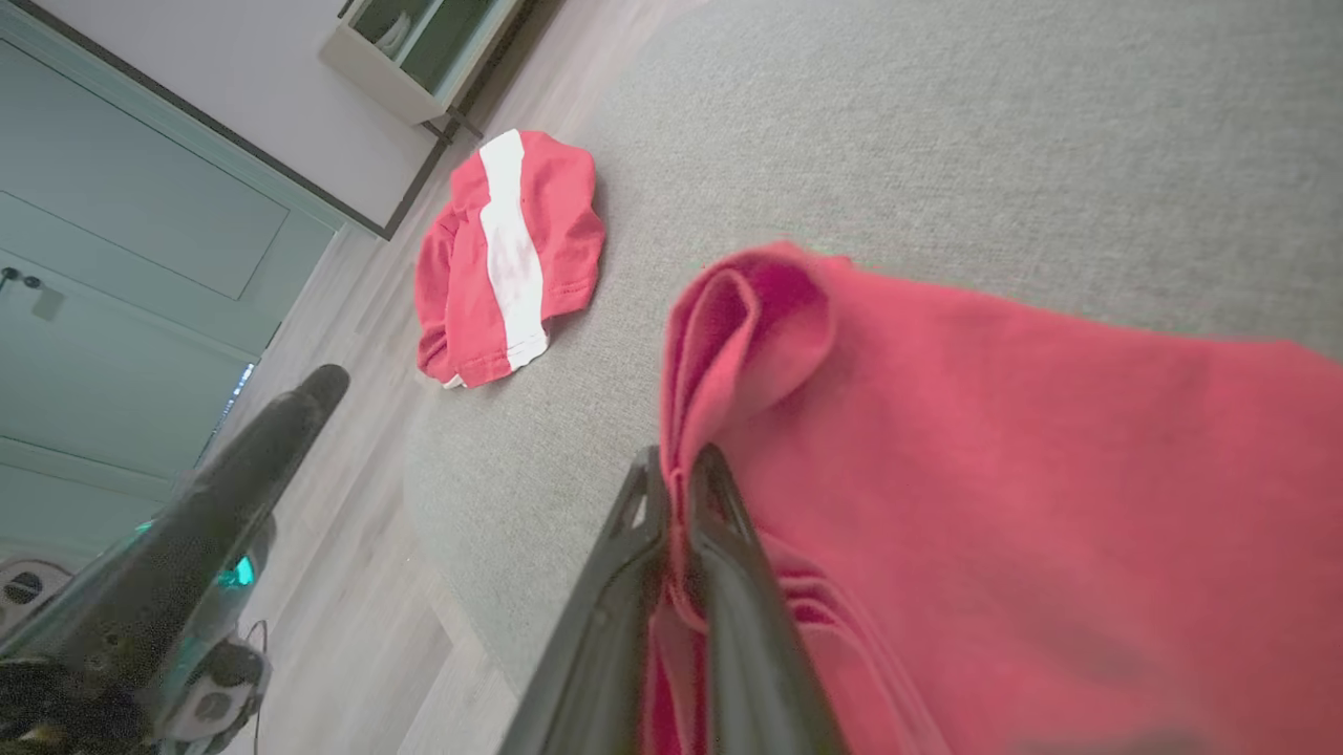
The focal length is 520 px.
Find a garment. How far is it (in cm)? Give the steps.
Location: (506, 271)
Edge pixels: (457, 385), (560, 144)
Size in pixels = √((560 − 457)² + (385 − 144)²) = 262 px
Physical size ≈ 18.4 cm
Depth = focal length × physical size ÷ size in pixels = 520 × 18.4 ÷ 262 = 36.5 cm
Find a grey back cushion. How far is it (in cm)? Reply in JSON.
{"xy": [1056, 153], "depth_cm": 16.1}
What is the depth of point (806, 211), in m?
0.221
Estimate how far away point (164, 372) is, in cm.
245.4
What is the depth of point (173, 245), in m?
2.303
